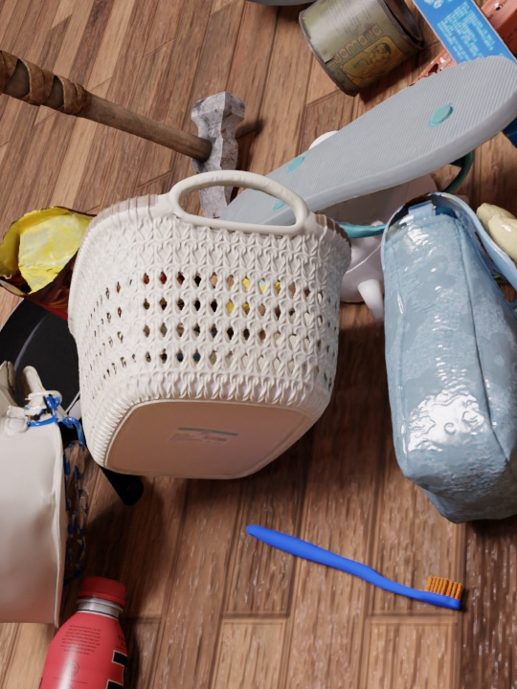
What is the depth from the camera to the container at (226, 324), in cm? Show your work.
Opposite edges: (212, 170), (212, 480)
True span across the view ≈ 21.9 cm
Span in the image = 480 − 170 = 310 px
Focal length ≈ 880 px
Depth = focal length × true span / span in the image = 880 × 21.9 / 310 = 62.2 cm
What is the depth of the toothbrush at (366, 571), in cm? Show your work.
Opposite edges: (247, 532), (460, 594)
True span across the view ≈ 14.7 cm
Span in the image = √((460 − 247)² + (594 − 532)²) = 222 px
Depth = focal length × true span / span in the image = 880 × 14.7 / 222 = 58.3 cm
